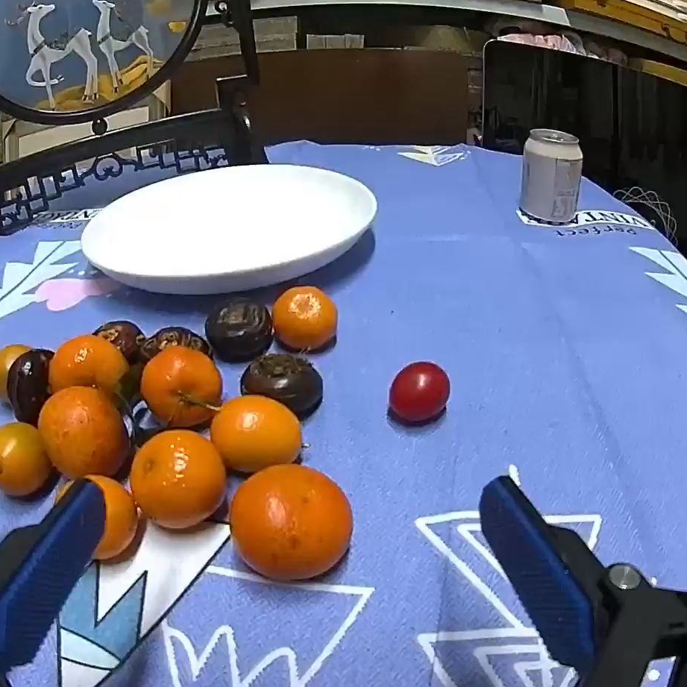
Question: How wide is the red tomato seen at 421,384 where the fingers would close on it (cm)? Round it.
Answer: 3 cm.

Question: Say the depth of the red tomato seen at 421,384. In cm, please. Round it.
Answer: 21 cm.

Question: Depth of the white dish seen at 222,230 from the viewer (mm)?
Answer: 413 mm.

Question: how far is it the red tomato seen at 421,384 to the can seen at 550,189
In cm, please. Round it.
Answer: 31 cm.

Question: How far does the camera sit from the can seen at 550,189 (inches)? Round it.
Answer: 15 in.

